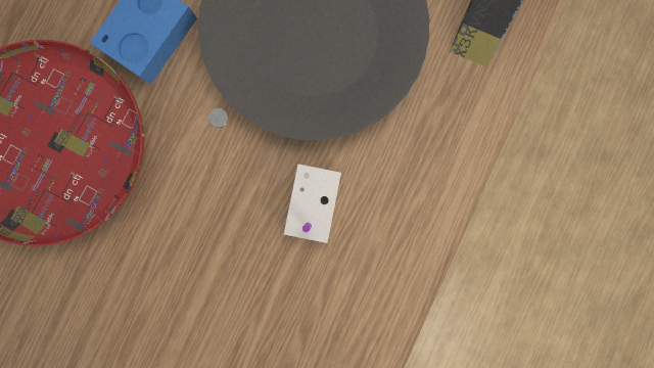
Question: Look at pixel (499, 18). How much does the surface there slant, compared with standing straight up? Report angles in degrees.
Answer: 61

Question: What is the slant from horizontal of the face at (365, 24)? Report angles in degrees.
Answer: 0

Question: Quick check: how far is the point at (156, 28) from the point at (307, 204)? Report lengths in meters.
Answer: 0.226

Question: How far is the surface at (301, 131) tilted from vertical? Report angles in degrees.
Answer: 65

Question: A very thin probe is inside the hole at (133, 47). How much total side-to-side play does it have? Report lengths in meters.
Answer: 0.030

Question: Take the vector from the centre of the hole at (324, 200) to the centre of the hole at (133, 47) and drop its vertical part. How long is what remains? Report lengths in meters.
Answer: 0.237

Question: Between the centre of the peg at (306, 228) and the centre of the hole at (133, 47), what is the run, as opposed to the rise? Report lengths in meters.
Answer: 0.242

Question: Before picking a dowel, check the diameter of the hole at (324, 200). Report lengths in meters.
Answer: 0.009

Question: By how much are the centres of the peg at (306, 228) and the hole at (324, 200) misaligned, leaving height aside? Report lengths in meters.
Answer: 0.030

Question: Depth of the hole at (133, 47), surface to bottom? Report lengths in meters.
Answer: 0.004

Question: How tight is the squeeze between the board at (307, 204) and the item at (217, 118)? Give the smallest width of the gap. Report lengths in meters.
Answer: 0.087

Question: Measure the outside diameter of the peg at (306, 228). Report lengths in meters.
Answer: 0.007

